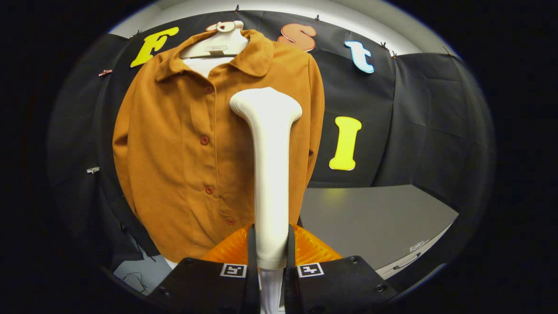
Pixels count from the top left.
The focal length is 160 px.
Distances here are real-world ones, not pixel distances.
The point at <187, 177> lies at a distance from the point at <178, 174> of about 19 millimeters.
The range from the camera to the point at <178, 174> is 240 millimeters.
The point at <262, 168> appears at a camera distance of 128 millimeters.
